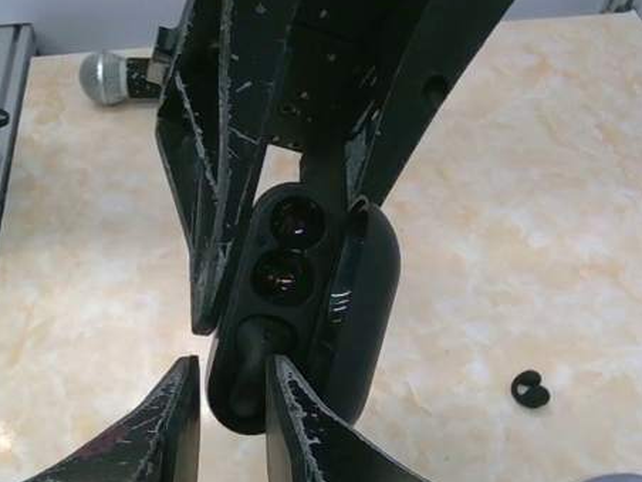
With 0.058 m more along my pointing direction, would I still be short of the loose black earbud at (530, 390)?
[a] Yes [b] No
a

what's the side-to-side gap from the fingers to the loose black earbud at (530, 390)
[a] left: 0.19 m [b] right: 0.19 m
b

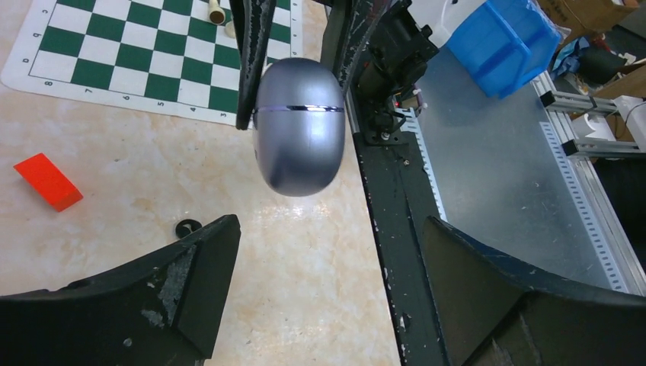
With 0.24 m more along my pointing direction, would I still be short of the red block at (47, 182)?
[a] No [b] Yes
a

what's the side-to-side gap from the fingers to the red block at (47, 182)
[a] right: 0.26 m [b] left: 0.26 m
b

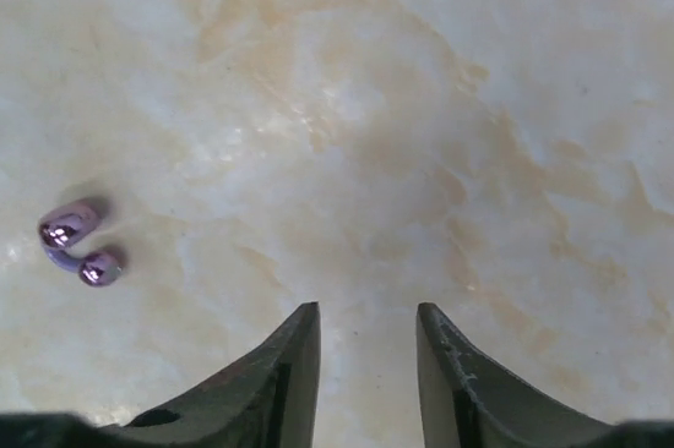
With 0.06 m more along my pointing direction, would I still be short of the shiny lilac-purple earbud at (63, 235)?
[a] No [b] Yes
a

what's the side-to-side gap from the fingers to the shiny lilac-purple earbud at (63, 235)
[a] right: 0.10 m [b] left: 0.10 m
b

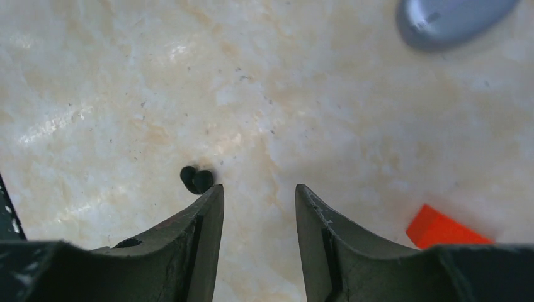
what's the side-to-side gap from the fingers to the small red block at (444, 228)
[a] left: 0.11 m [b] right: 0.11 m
b

